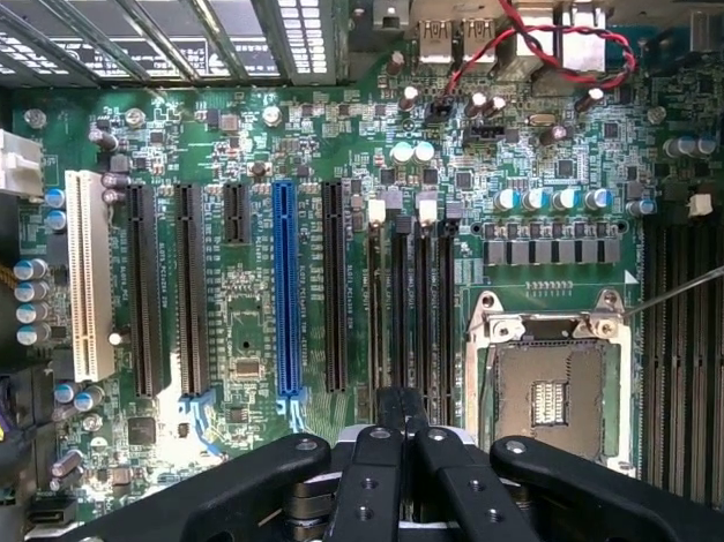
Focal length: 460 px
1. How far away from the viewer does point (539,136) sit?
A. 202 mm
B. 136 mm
A
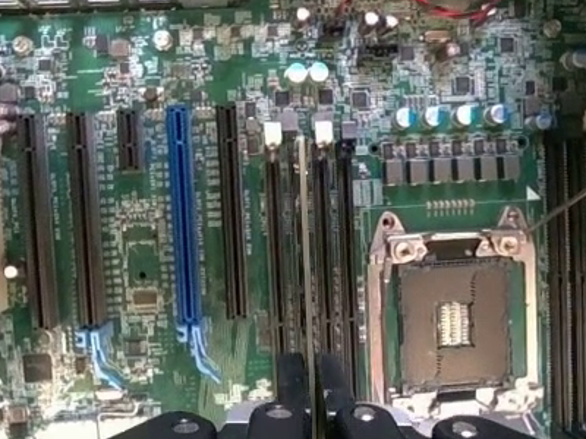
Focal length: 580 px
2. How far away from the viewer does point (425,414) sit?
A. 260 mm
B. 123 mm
A
